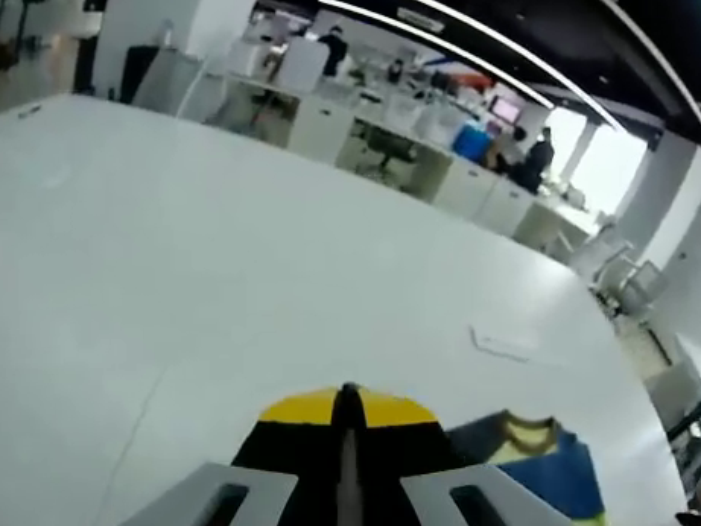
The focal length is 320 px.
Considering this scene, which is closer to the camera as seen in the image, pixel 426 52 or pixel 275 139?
pixel 275 139

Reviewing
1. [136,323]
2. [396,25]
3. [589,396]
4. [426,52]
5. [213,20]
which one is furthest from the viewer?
[426,52]

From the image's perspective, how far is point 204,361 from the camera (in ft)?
1.113

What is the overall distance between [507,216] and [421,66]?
194.22 inches

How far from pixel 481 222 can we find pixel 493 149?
599 mm

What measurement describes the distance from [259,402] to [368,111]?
7.779 ft

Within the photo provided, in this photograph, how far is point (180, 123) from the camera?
889 mm

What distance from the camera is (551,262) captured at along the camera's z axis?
1109 mm

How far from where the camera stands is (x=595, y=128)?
4756mm

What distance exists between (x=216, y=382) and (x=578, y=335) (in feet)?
2.921

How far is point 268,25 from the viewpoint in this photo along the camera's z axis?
13.164ft

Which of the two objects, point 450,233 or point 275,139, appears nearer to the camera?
point 450,233

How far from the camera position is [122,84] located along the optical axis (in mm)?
1568

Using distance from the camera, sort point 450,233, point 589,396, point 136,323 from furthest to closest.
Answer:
point 450,233 → point 589,396 → point 136,323

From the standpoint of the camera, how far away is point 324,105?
208.8cm

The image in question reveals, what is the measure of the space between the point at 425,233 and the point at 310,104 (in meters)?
1.679

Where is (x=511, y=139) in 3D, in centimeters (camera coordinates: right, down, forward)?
(225.1, -170.1, 385.5)

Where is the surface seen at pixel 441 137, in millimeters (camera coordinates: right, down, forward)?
(702, -955, 2274)

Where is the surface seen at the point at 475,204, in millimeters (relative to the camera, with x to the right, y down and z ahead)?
(978, -453, 2370)

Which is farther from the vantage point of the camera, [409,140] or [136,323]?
[409,140]

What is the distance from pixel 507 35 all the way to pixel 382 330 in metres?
5.658

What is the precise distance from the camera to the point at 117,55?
1715 mm

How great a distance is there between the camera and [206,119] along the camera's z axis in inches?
89.13
